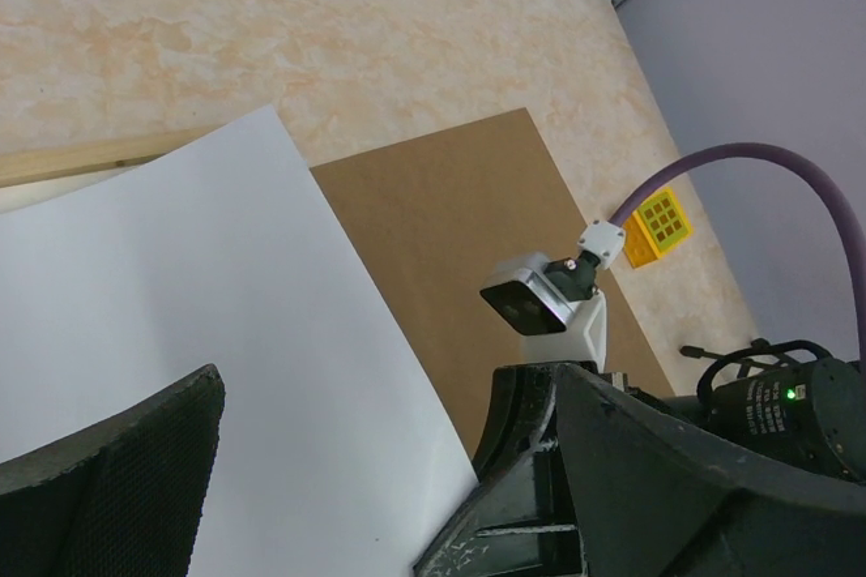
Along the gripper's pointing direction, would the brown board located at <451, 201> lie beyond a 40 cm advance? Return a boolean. False
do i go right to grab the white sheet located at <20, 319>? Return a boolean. False
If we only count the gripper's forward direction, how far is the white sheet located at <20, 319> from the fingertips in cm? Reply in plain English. The approach-axis offset between the TCP and the white sheet located at <20, 319> is 12.2 cm.
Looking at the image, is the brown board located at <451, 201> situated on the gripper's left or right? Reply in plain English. Horizontally, the brown board located at <451, 201> is offset from the gripper to the right.
